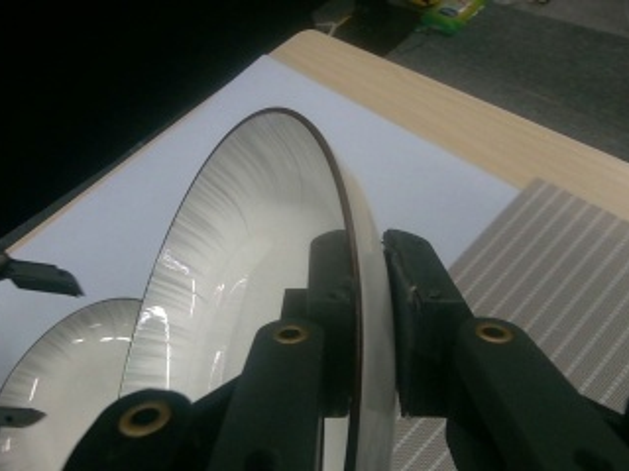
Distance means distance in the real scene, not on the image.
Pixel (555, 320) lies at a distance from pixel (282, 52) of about 51.5 cm.
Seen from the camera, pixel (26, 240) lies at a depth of 53.2 cm.
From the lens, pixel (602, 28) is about 137.3 cm away.
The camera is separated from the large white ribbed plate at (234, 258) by 22.0 cm.
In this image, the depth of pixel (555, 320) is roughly 31.1 cm.
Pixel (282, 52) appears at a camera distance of 63.0 cm.
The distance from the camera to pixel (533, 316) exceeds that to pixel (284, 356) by 25.0 cm.
